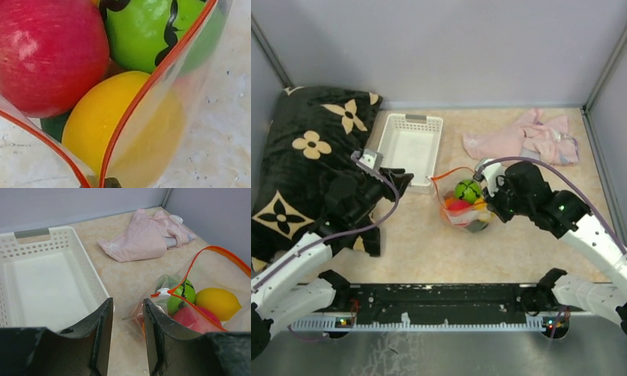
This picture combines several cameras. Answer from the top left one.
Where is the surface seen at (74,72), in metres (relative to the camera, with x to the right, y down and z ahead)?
(-0.028, -0.011, 0.192)

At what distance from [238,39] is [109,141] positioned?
0.231m

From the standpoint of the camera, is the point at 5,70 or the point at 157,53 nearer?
the point at 5,70

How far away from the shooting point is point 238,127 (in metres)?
0.355

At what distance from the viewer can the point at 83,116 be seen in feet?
0.627

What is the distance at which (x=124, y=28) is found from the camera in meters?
0.207

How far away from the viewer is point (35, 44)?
0.595 feet

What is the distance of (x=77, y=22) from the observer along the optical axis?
7.60 inches

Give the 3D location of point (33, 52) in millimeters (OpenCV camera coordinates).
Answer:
(-47, -21, 181)

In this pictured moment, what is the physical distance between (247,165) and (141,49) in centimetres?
20.8

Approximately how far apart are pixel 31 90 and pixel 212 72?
0.219m

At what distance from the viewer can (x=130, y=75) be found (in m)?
0.206

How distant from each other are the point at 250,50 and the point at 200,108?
3.01 inches

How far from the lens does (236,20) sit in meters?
0.362

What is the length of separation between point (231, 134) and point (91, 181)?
0.259 meters

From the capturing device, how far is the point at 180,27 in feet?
0.661

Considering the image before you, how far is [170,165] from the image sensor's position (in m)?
0.346

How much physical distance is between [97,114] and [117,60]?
0.156 feet

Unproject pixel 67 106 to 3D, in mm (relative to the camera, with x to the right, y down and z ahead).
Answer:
(-33, 7, 203)
